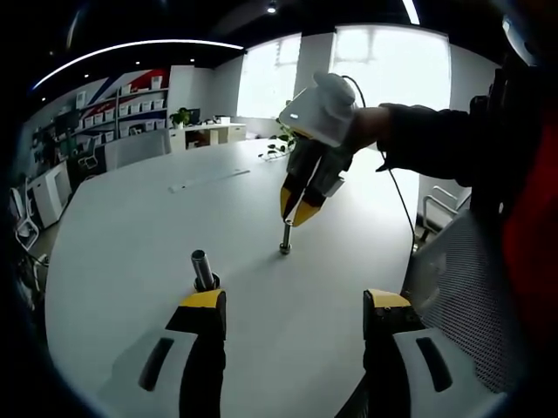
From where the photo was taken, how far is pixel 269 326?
0.185m

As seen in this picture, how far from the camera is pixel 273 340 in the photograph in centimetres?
17.1

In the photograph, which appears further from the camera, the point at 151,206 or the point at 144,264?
the point at 151,206

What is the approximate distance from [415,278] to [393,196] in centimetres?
44.2

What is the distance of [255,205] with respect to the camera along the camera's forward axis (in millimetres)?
439

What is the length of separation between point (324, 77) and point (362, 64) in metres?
2.906

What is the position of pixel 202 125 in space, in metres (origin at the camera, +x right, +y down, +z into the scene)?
(-1.596, -1.565, 2.765)

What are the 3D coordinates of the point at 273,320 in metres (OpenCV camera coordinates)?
(-0.022, 0.130, 0.193)

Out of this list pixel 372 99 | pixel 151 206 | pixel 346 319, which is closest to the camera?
pixel 346 319

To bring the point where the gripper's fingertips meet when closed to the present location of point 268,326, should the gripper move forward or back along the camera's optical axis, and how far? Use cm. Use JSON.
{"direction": "forward", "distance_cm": 7.0}

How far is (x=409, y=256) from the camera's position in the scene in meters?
0.323

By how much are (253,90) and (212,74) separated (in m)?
2.263

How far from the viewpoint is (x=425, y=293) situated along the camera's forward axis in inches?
8.53

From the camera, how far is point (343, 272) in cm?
27.8

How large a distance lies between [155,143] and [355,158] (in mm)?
1319

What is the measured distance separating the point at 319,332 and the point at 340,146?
0.724 feet

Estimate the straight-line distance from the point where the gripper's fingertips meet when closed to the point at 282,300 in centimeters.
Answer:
12.1

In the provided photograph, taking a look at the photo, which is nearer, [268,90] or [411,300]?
[411,300]

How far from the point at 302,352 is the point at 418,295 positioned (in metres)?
0.207

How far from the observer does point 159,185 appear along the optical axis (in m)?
0.477

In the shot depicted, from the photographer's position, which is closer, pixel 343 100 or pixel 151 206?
pixel 343 100

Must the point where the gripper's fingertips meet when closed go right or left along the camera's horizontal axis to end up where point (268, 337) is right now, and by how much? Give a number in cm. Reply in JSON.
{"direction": "left", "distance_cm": 3.0}

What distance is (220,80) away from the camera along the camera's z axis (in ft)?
12.701

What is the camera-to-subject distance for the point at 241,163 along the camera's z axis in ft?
2.445

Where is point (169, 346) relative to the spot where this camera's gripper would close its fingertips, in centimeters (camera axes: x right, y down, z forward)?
(-5.4, -0.3, -6.7)

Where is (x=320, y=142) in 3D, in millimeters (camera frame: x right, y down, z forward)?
(38, -94, 230)

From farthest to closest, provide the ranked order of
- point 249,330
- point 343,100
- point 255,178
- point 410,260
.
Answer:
point 255,178 > point 410,260 > point 249,330 > point 343,100
